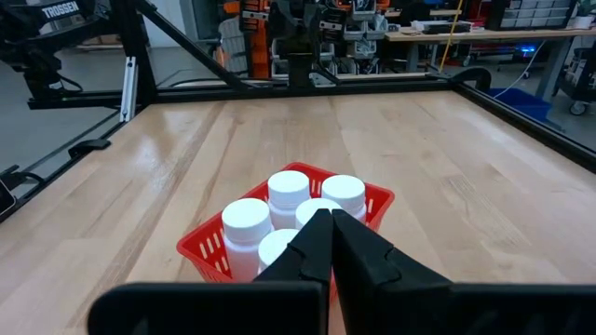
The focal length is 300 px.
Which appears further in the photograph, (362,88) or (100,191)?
(362,88)

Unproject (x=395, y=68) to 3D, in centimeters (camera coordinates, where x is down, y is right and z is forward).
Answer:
(-94.5, 89.1, 279.1)

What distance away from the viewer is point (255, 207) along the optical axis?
0.23 metres

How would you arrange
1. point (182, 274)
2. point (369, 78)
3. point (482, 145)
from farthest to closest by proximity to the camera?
1. point (369, 78)
2. point (482, 145)
3. point (182, 274)

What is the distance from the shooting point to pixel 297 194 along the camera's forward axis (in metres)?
0.25

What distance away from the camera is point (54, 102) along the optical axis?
2.328 feet

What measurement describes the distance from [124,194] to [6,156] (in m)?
2.85

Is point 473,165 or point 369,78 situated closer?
point 473,165

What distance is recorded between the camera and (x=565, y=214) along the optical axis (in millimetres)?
321

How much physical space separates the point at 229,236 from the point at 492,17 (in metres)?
2.86

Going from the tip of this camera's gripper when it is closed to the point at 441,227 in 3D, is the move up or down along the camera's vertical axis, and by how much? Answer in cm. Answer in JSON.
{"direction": "down", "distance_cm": 4.1}

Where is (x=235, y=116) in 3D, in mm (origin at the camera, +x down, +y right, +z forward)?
(-110, -133, 620)

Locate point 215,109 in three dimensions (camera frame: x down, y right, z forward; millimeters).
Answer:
(-134, -186, 666)

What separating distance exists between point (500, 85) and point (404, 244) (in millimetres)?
3737

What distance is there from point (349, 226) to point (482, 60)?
15.999 ft

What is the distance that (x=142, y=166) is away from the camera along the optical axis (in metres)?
0.45

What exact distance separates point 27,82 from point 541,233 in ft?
3.24

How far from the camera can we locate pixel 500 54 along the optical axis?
3.82m

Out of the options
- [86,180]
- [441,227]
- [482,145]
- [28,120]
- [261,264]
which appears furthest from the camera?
[28,120]

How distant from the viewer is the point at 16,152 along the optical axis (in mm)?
2394

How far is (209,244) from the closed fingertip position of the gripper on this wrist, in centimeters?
16.2

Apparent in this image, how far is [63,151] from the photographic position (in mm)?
2411

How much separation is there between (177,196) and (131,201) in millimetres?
56

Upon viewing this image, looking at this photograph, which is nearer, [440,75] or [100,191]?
[100,191]

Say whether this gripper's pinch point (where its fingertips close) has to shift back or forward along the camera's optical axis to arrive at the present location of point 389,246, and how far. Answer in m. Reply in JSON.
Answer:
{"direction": "back", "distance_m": 0.035}

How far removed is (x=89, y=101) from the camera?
0.71 m

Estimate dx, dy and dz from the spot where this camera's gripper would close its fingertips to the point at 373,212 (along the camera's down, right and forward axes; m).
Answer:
(0.020, 0.057, 0.165)
